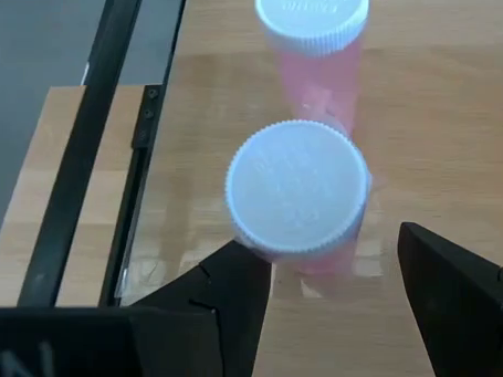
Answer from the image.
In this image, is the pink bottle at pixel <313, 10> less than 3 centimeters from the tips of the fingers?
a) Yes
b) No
b)
